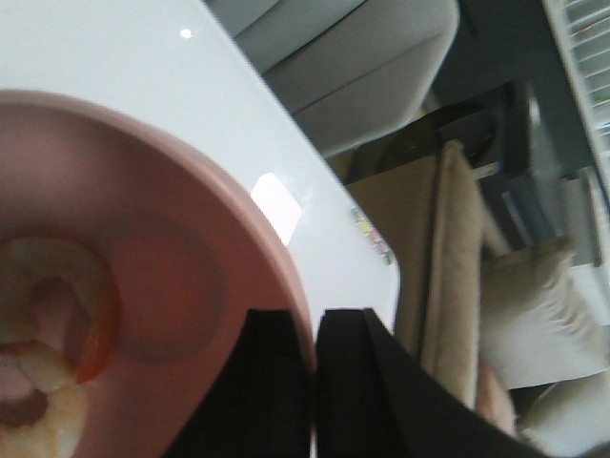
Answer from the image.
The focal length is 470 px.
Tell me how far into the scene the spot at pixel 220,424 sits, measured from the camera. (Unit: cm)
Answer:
That's 7.5 cm.
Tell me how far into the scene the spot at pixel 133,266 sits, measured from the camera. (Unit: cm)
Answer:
That's 16.4 cm.
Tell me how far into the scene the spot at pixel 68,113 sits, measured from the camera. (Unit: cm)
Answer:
That's 13.1 cm.
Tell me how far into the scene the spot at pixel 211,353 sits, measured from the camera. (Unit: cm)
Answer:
That's 16.0 cm.
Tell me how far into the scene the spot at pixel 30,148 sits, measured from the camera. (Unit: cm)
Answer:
That's 13.8 cm.
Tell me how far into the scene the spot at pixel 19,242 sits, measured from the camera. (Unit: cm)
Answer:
That's 15.8 cm.
